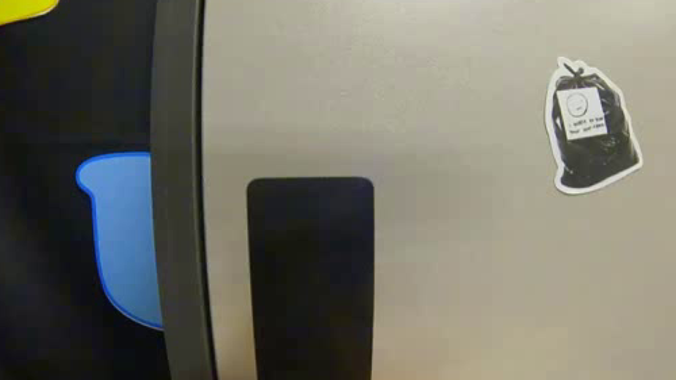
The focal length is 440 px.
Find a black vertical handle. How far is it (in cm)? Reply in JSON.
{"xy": [311, 212], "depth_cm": 9.3}
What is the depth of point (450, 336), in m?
0.136
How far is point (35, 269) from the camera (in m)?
0.587
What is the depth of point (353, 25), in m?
0.121
